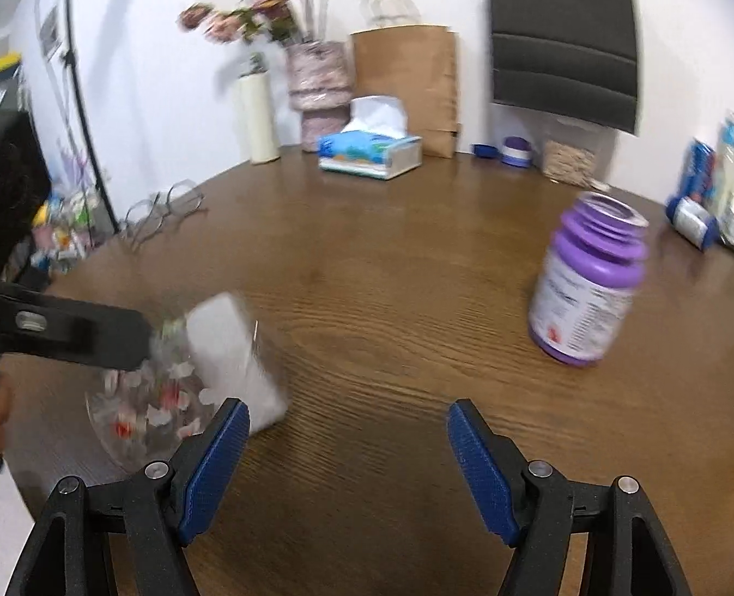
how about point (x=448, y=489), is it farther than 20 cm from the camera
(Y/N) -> N.
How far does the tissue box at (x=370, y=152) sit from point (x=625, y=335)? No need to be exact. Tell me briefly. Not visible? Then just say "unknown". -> The direct distance between point (x=625, y=335) and the tissue box at (x=370, y=152) works out to 40 cm.
